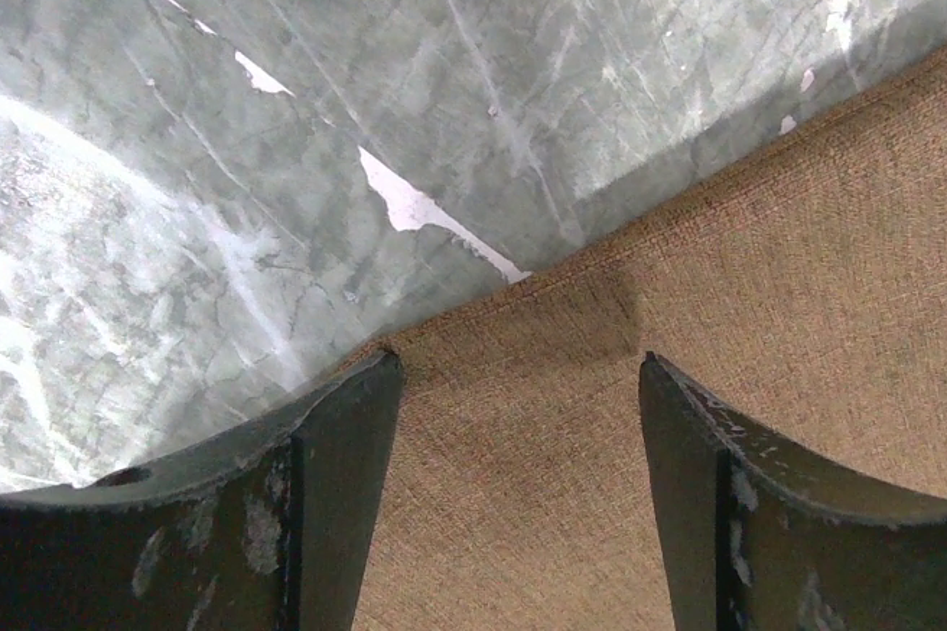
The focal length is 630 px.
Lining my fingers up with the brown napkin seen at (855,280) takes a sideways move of 3in to the right.
